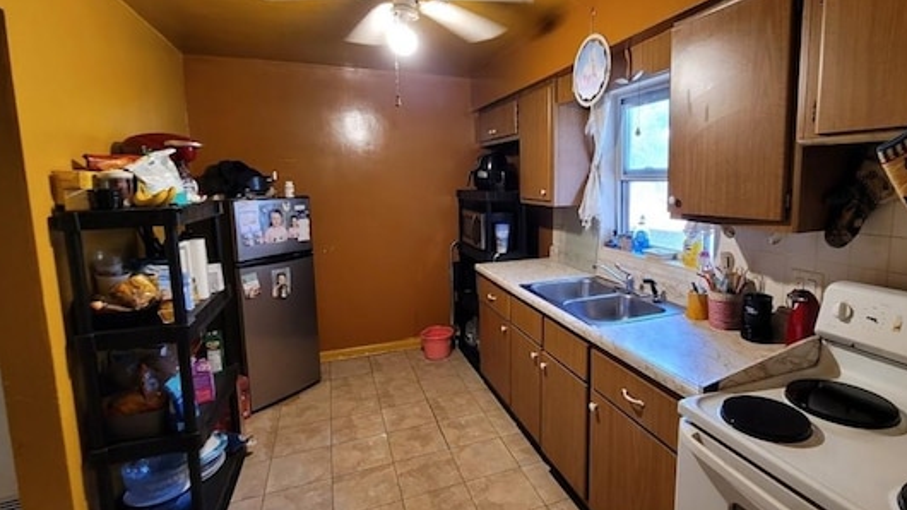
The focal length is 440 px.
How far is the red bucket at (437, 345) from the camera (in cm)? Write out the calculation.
Edges: (437, 324), (437, 360)
Real span ≈ 28.7 cm
Span in the image = 360 - 324 = 36 px
Distance = focal length · real span / span in the image = 440 · 28.7 / 36 = 350.8 cm
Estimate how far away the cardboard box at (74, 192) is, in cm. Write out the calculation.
Edges: (49, 186), (93, 186)
Real span ≈ 14.7 cm
Span in the image = 93 - 49 = 44 px
Distance = focal length · real span / span in the image = 440 · 14.7 / 44 = 147.0 cm
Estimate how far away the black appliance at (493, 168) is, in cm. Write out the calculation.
Edges: (470, 175), (517, 175)
Real span ≈ 35.7 cm
Span in the image = 517 - 470 = 47 px
Distance = focal length · real span / span in the image = 440 · 35.7 / 47 = 334.2 cm
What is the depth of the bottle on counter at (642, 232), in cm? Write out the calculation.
Edges: (640, 214), (643, 253)
Real span ≈ 21.1 cm
Span in the image = √((643 - 640)² + (253 - 214)²) = 39 px
Distance = focal length · real span / span in the image = 440 · 21.1 / 39 = 238.1 cm
